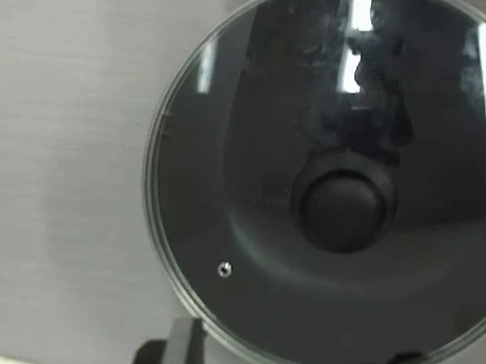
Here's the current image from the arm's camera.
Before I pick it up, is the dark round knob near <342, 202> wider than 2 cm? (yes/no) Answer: Yes
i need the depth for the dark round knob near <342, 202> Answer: 37.2 cm
